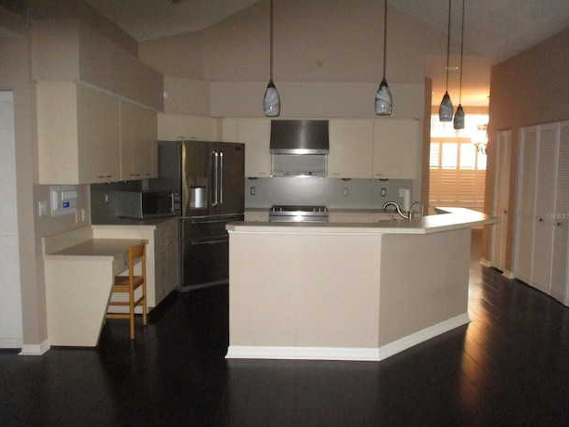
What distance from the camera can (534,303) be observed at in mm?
5498

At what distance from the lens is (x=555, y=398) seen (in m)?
3.23

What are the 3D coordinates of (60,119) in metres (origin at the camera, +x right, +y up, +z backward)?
(-1.76, 0.74, -3.89)

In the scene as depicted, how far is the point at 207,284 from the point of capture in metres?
6.06

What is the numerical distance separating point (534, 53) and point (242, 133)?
3.76 m

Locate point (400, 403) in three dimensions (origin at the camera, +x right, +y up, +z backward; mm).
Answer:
(736, -1205, -3132)

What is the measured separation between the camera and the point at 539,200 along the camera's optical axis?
5943 millimetres

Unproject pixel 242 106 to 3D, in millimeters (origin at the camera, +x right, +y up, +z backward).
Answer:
(-554, 1421, -6561)

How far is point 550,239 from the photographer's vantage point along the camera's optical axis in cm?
568

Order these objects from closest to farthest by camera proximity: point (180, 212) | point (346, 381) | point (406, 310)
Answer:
point (346, 381) → point (406, 310) → point (180, 212)

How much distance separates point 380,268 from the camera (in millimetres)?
3765

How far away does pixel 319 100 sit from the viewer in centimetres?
652

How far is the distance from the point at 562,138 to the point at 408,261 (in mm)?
2770

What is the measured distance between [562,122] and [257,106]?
3622 mm

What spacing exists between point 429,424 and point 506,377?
0.99 m

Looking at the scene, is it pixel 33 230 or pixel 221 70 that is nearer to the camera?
pixel 33 230

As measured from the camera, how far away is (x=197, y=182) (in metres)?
5.86

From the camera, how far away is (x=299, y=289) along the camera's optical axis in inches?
150

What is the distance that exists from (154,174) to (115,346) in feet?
7.75

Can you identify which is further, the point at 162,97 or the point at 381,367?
the point at 162,97

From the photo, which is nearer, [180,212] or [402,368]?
[402,368]

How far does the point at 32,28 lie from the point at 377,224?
9.92 ft

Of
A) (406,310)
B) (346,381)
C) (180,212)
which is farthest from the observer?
(180,212)
